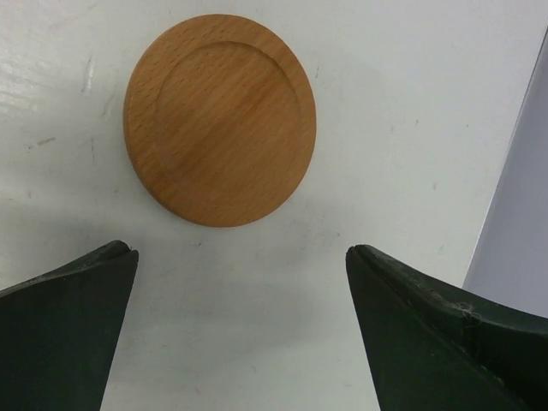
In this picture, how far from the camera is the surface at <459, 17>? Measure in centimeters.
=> 23.0 cm
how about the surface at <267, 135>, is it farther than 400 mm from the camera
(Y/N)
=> N
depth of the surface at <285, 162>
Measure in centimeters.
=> 17.8 cm
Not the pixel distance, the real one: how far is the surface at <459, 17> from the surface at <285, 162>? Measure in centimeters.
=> 15.0 cm
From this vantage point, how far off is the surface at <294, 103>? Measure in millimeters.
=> 175 mm
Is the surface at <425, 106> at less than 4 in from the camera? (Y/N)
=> N
